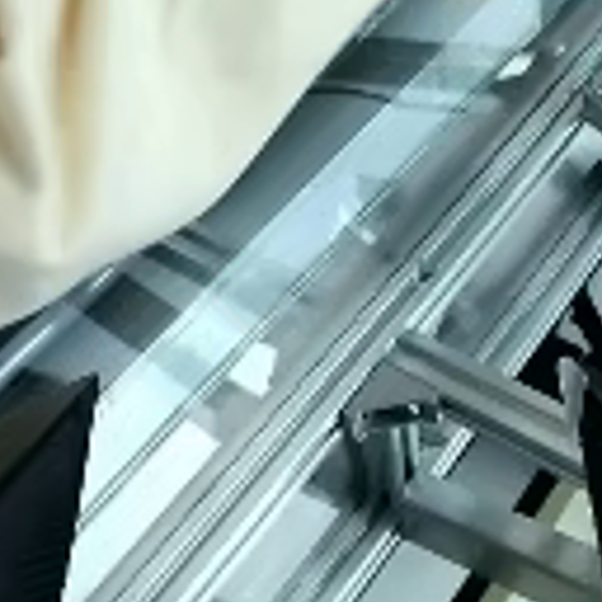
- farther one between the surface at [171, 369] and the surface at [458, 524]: The surface at [458, 524]
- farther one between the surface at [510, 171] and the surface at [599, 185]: The surface at [599, 185]
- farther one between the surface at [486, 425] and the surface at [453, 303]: The surface at [453, 303]
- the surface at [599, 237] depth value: 656 millimetres
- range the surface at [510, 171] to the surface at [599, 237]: 164 millimetres
